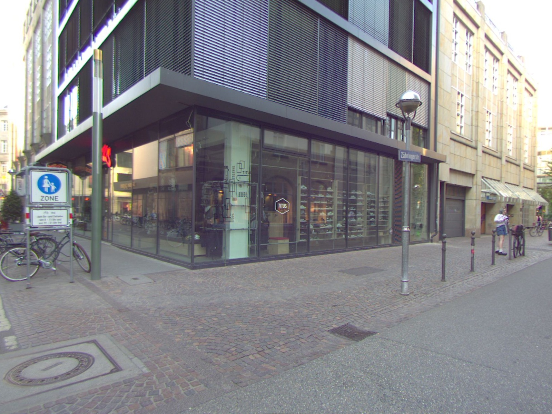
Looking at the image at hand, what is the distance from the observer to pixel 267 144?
9.71 metres

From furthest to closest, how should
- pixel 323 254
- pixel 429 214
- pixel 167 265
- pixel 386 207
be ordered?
pixel 429 214 > pixel 386 207 > pixel 323 254 > pixel 167 265

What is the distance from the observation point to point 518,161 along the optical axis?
94.1 ft

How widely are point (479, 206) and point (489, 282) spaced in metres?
21.2

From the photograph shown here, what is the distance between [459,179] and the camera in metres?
20.5

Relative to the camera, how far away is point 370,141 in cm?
1254

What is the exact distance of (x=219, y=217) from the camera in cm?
907

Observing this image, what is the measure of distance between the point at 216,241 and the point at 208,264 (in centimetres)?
82

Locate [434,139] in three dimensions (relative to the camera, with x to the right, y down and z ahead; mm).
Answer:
(8075, -3319, 17250)

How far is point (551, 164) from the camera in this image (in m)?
32.3

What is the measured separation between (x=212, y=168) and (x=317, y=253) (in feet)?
36.5

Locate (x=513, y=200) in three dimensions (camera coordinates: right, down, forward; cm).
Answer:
(2022, -49, 2869)

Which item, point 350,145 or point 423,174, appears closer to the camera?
point 350,145

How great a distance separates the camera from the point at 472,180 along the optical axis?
21537mm

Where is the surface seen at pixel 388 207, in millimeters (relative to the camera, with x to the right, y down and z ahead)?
(4893, 28, 14712)

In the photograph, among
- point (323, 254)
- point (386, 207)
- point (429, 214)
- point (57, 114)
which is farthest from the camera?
point (57, 114)

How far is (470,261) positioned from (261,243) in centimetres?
589

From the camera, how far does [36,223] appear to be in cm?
637

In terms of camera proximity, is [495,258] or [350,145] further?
[350,145]

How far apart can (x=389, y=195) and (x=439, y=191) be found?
573 centimetres

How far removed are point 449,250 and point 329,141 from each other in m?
5.98

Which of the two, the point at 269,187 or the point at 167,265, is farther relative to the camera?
the point at 269,187

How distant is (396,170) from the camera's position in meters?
14.8
